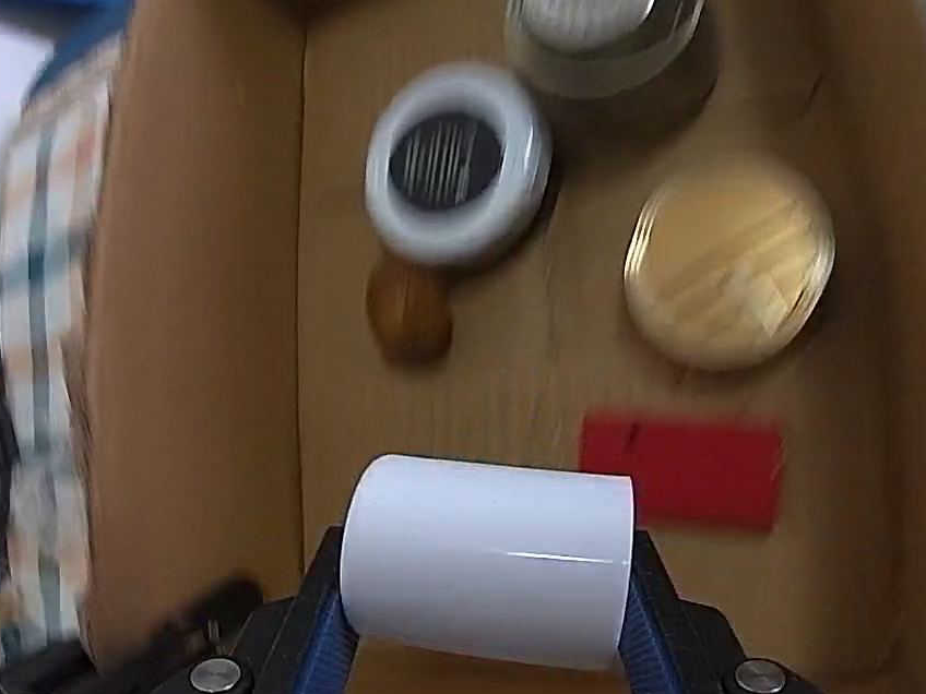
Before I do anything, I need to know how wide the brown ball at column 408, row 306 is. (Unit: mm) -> approximately 31 millimeters
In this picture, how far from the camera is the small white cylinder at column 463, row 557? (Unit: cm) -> approximately 9.5 centimeters
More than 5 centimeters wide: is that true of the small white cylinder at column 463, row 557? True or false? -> false
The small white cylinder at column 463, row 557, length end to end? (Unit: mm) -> approximately 43 millimeters
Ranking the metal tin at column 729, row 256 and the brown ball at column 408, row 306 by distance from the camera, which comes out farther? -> the brown ball
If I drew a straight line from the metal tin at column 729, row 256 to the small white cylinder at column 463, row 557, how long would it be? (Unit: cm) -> approximately 14.0 centimeters
